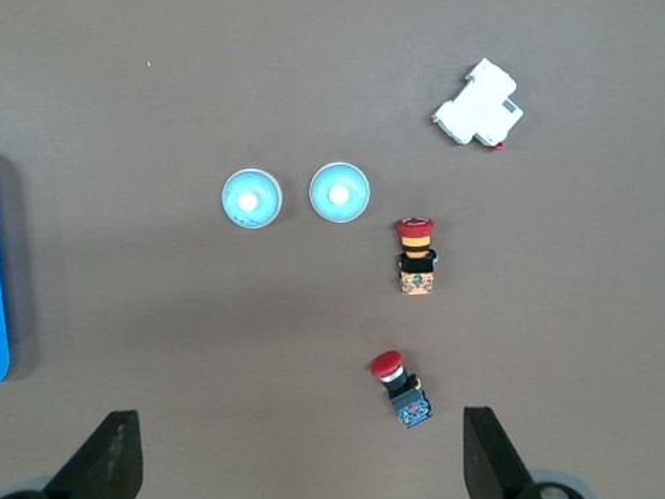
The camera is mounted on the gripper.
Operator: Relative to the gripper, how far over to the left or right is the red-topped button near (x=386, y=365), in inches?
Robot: right: 2.6 inches
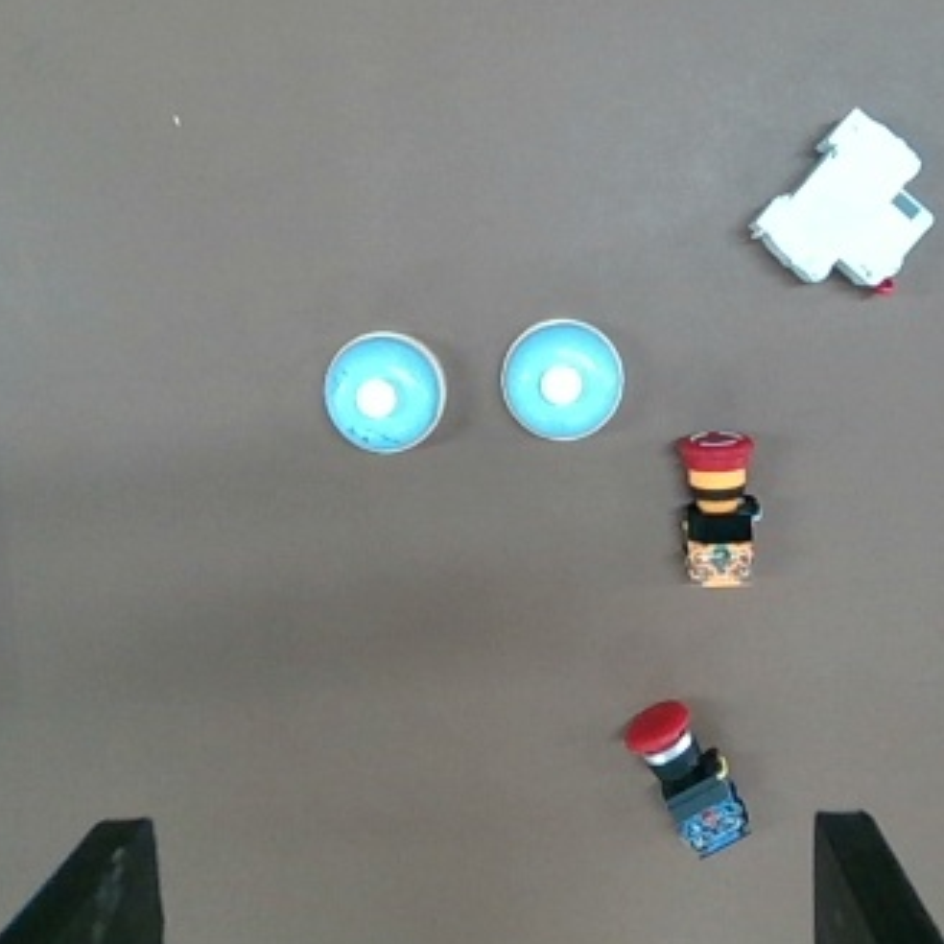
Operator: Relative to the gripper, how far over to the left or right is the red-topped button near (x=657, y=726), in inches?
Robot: right: 2.6 inches
